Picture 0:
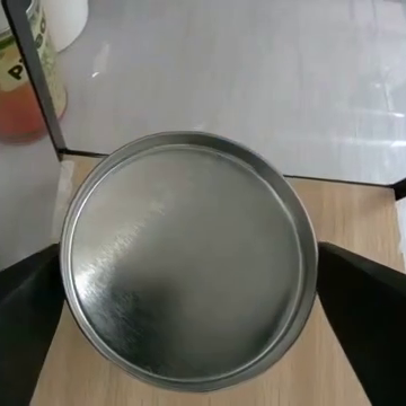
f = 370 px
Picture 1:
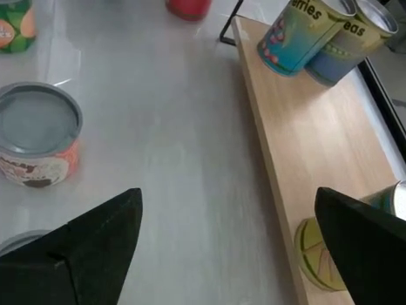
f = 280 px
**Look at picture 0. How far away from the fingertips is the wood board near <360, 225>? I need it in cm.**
Approx. 14.4 centimetres.

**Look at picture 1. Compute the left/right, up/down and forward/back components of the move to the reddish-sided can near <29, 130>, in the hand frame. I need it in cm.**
Left 13.8 centimetres, up 0.2 centimetres and forward 9.8 centimetres.

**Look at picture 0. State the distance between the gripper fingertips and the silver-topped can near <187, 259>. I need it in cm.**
Approx. 1.1 centimetres.

